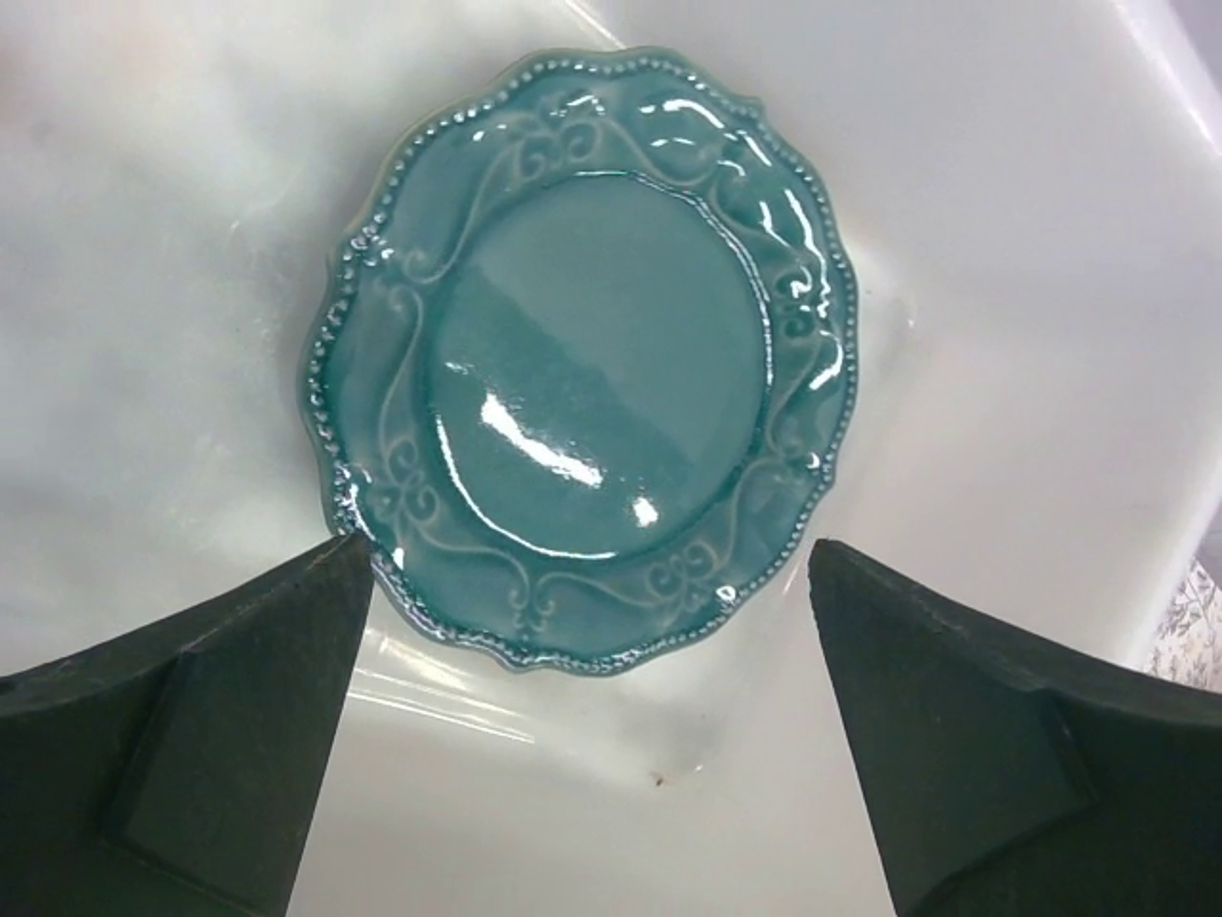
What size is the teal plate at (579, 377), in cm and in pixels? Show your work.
Physical size ≈ 19.9 cm
Opposite edges: (434, 636), (736, 95)
Apparent size = √((736 − 434)² + (636 − 95)²) = 620 px
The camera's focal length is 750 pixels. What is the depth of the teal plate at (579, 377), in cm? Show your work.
Depth = focal length × physical size ÷ apparent size = 750 × 19.9 ÷ 620 = 24.1 cm
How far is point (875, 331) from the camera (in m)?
0.327
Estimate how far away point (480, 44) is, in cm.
22.6
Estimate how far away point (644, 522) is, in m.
0.279
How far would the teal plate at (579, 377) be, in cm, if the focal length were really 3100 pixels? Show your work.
Depth = focal length × physical size ÷ apparent size = 3100 × 19.9 ÷ 620 = 99.5 cm
